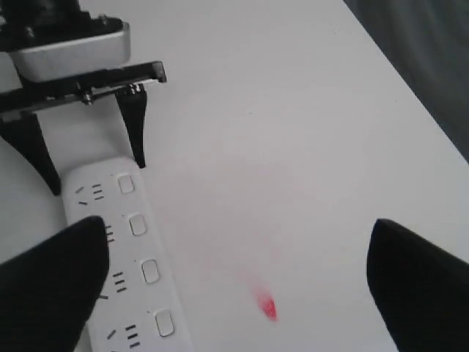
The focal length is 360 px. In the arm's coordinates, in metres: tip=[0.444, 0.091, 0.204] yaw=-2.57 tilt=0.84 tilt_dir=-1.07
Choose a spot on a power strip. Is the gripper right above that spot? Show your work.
Power strip: at (137, 315)
Where the gripper would land: (207, 317)
Offset right in the image ≈ -0.056 m
Offset up in the image ≈ -0.002 m
Image right, in the arm's axes = (cos(yaw), sin(yaw)) = (cos(-2.57), sin(-2.57)) = (-0.841, -0.541)
Image up, in the arm's axes = (-sin(yaw), cos(yaw)) = (0.541, -0.841)
Move = offset right × image right + offset up × image up = -0.056 × (-0.841, -0.541) + (-0.002) × (0.541, -0.841) = (0.046, 0.032) m
Target = tip + move = (0.444, 0.091) + (0.046, 0.032) = (0.490, 0.123) m
Length of the move = √(0.046² + 0.032²) = 0.056 m
Lined up (within 0.02 m)? 0.056 ≥ 0.02, so no
